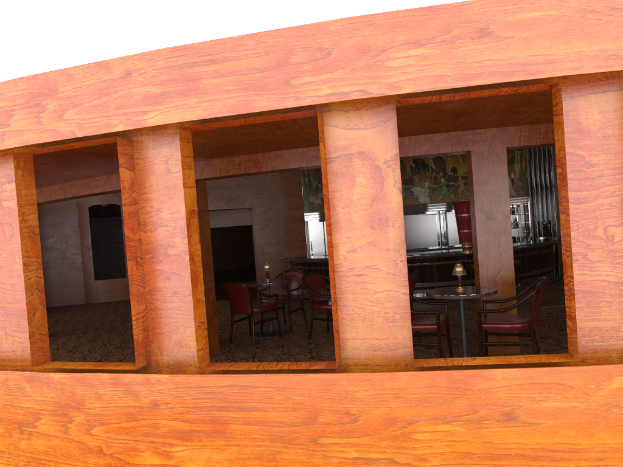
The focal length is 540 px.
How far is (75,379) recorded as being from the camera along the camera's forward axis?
3.41 meters

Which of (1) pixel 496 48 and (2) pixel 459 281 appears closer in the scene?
(1) pixel 496 48

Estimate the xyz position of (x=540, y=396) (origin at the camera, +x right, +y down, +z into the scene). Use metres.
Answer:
(1.17, 0.80, 2.77)

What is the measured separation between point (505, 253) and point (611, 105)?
2.64m

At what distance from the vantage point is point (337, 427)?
2.96m

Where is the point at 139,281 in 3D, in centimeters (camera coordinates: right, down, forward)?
(-109, 26, 341)

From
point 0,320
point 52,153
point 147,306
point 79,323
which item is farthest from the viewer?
point 79,323

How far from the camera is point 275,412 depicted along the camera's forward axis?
9.96 feet

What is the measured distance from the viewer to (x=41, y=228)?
12.6 meters

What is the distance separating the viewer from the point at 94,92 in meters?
3.26

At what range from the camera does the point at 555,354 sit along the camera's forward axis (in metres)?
2.94

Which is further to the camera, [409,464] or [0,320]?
[0,320]

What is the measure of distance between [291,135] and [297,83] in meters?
1.97

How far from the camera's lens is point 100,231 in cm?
2268

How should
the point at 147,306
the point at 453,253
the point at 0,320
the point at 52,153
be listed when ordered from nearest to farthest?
the point at 147,306
the point at 0,320
the point at 52,153
the point at 453,253

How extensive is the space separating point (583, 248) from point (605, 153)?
0.52m

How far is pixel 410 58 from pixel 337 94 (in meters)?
0.42

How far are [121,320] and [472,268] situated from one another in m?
7.10

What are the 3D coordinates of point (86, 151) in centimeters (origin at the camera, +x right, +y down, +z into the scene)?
(-205, -81, 491)

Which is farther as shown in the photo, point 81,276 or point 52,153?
point 81,276

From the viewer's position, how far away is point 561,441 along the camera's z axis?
109 inches

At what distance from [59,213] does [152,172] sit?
416 inches

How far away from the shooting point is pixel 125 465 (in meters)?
3.32
